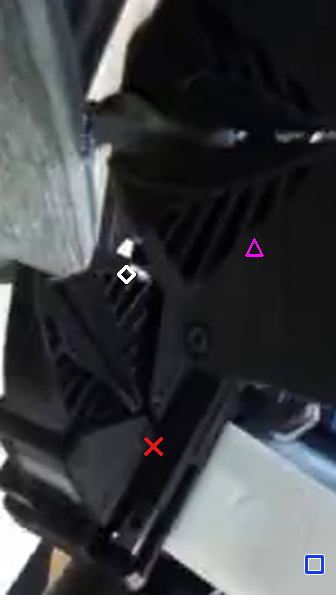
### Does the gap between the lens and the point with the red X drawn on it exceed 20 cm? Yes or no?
yes

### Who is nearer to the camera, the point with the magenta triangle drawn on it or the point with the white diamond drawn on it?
Looks like the point with the magenta triangle drawn on it.

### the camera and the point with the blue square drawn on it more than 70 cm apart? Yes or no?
no

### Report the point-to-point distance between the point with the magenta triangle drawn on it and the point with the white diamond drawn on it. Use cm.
Roughly 18.3 cm.

